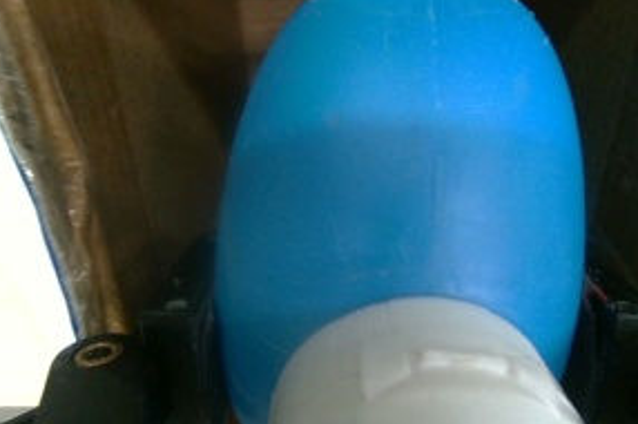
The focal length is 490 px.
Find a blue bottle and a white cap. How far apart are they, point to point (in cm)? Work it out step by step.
Blue bottle: pixel (404, 170), depth ≈ 6.5 cm
White cap: pixel (431, 405), depth ≈ 5.1 cm
Offset in the image plane ≈ 2.6 cm
Depth offset = 6.5 - 5.1 = 1.4 cm
Distance = √(offset in the image plane² + depth offset²) = √(2.6² + 1.4²) = 3.0 cm
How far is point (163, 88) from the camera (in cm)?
8.7
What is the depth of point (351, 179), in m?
0.07
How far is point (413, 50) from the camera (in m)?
0.07
